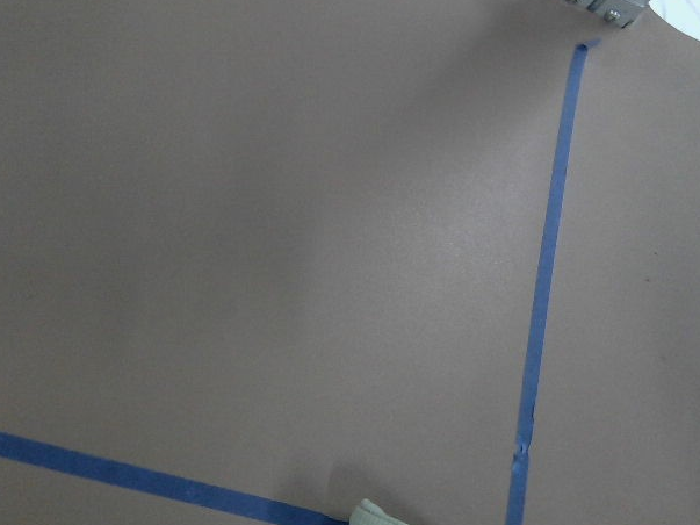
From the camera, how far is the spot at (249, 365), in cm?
About 26.7 centimeters.
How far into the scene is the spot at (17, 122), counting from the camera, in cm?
Looks like 27.0 centimeters.
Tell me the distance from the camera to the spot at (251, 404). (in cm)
26.2 centimeters.
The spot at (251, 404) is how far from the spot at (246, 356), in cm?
~2.4 centimeters
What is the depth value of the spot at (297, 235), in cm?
Maybe 29.2 centimeters.
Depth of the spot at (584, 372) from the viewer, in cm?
31.4 centimeters, roughly.
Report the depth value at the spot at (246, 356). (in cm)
The camera is 26.7 centimeters from the spot at (246, 356).
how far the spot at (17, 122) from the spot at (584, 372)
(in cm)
Close to 33.4 centimeters.
